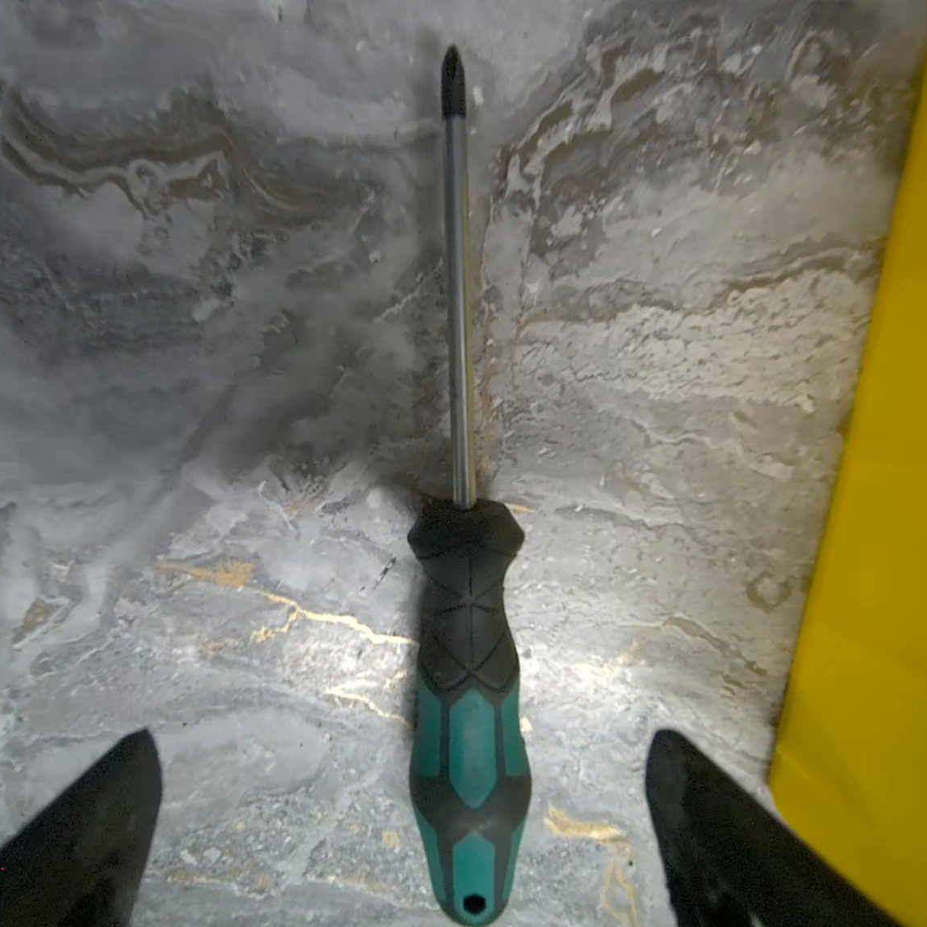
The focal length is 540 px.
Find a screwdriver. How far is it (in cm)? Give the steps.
Pixel: (471, 784)
Endpoints: (447, 52), (475, 926)
Apparent size = sqrt((475 - 447)**2 + (926 - 52)**2) = 874 px
Physical size ~ 20.4 cm
Depth = focal length * physical size / apparent size = 540 * 20.4 / 874 = 12.6 cm
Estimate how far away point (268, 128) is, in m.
0.133
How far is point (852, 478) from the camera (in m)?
0.152
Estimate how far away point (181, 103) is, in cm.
13.0
